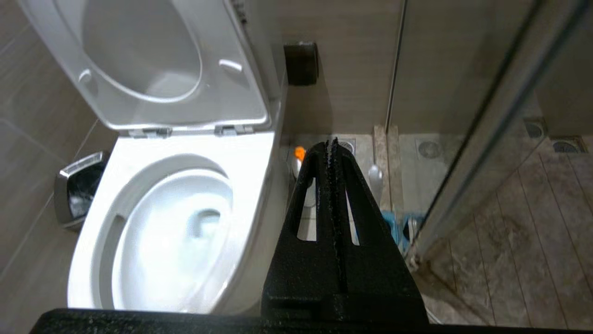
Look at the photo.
Q: Point 585,216 nearer to the lens than point 273,161? Write 1 for yes and 0 for no.
A: 0
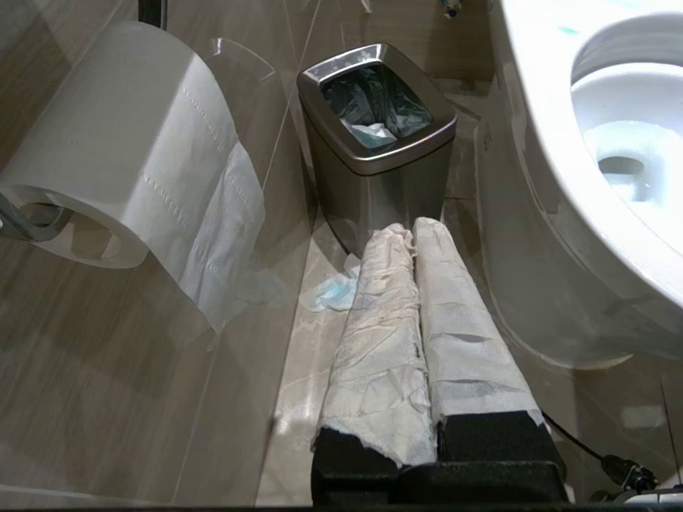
Q: Point 107,167 nearer to the lens than point 196,230? Write 1 for yes and 0 for no.
A: 1
